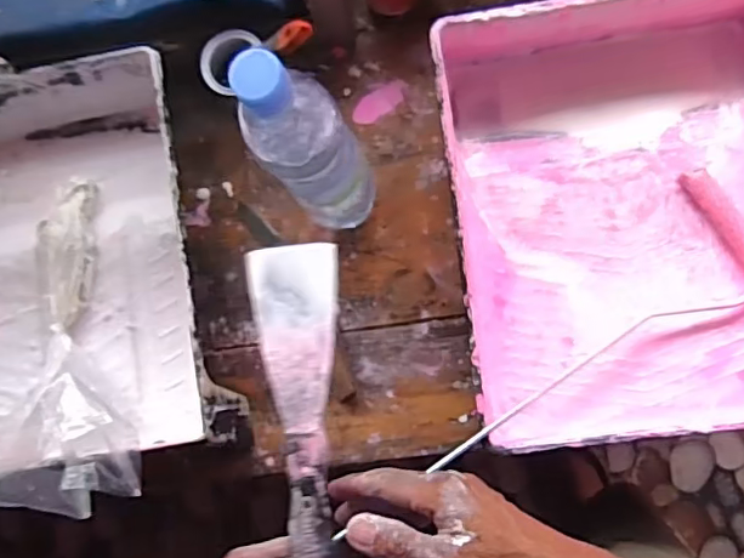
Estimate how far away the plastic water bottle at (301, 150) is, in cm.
51.8
